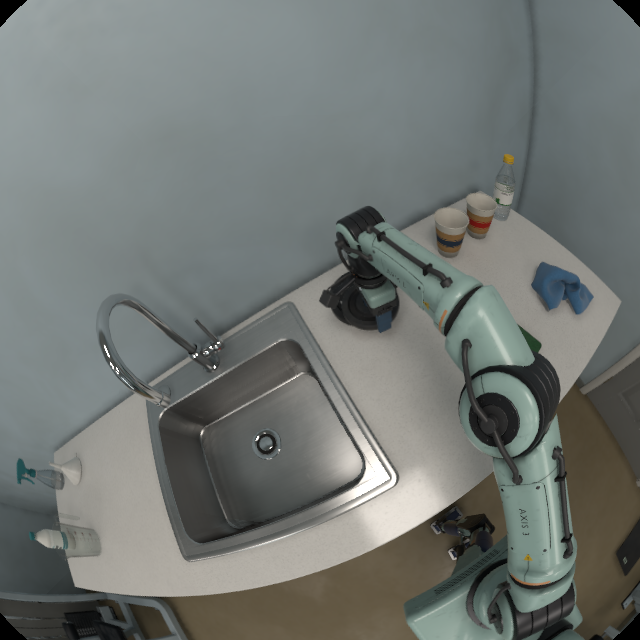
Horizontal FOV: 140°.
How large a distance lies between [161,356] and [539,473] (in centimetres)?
81.6

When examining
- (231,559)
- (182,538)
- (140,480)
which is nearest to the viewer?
(231,559)

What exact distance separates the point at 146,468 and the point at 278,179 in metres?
0.789

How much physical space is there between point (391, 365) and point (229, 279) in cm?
41.5

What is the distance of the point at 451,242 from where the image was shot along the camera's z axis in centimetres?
56.9

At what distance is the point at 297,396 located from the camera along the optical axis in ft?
2.353

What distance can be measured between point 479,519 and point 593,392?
1100 millimetres

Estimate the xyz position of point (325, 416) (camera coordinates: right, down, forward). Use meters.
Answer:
(0.015, 0.257, 0.665)

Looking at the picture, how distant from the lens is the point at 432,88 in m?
0.421

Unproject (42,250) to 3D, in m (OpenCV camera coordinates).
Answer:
(-0.551, -0.138, 0.293)

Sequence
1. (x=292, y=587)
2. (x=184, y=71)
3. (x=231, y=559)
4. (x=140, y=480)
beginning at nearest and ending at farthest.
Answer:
(x=184, y=71)
(x=231, y=559)
(x=140, y=480)
(x=292, y=587)

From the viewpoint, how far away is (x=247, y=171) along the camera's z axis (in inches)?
17.06

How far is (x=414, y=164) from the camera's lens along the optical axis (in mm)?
579

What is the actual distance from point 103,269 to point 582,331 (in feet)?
3.572

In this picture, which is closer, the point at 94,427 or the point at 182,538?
the point at 182,538

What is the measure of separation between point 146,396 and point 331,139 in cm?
58.2

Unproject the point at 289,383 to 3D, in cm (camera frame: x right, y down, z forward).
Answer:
(-8.9, 18.6, 74.6)

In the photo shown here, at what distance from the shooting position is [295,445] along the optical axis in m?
0.640

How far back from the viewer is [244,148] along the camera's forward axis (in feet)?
1.303

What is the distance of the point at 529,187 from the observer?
81.8 centimetres

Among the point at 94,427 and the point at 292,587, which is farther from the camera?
the point at 292,587

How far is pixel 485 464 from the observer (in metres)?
0.356

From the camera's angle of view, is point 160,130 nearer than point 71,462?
Yes
